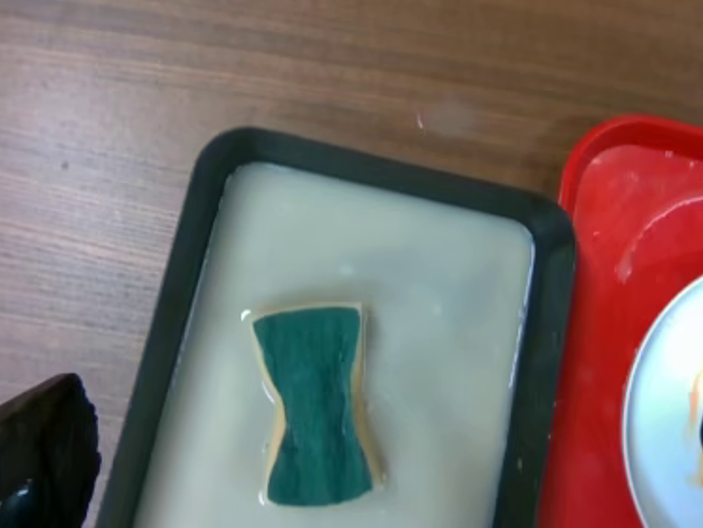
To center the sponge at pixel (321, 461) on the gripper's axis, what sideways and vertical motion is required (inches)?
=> 1.4 inches left, 6.3 inches down
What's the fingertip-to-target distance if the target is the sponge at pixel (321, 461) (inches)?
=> 8.1 inches
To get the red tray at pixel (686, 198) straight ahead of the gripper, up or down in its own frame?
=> down
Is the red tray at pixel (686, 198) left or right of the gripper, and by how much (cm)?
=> 16.4 centimeters right
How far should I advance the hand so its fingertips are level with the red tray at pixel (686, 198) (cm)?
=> 24.1 centimeters
